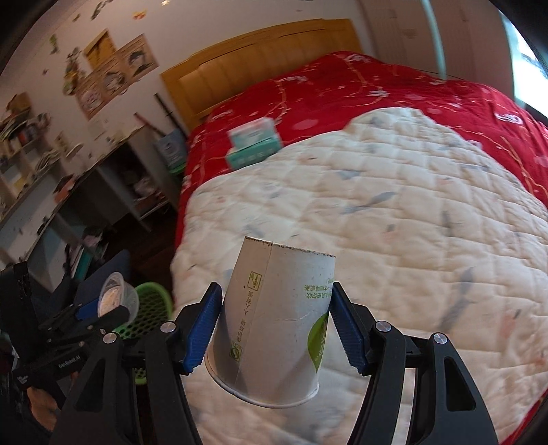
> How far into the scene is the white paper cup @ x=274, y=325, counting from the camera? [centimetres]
about 8.9 cm
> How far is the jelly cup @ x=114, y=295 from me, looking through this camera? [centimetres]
about 18.4 cm
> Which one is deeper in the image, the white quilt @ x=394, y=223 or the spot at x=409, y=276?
the white quilt @ x=394, y=223
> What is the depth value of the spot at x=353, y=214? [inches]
about 12.2 in
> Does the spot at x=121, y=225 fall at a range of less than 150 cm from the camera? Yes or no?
no
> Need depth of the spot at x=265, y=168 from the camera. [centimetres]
about 48.1 cm
